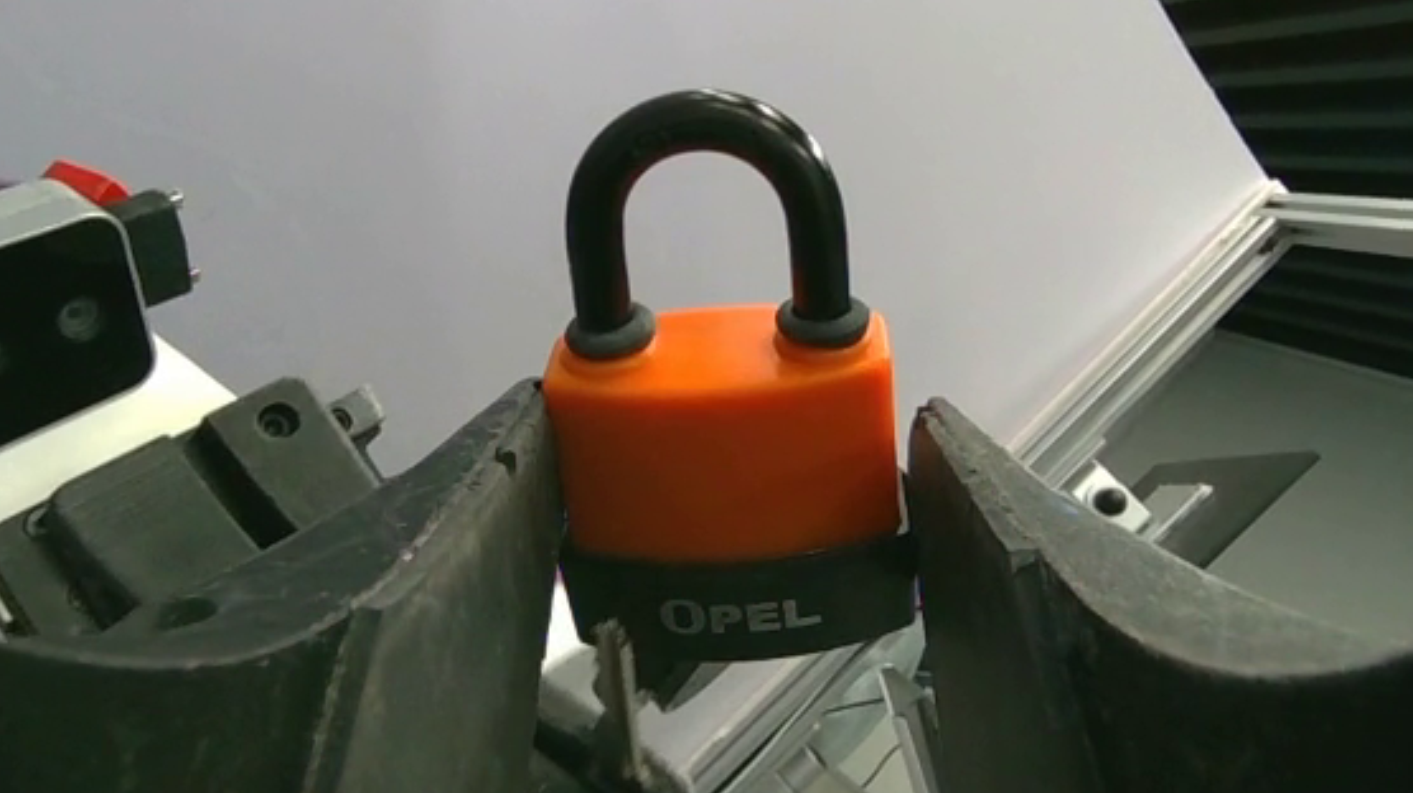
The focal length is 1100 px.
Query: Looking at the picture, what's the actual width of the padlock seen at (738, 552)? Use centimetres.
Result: Best guess: 4.0 cm.
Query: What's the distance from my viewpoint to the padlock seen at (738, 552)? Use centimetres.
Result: Estimated at 12.5 cm.
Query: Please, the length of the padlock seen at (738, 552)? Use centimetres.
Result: Around 6.6 cm long.
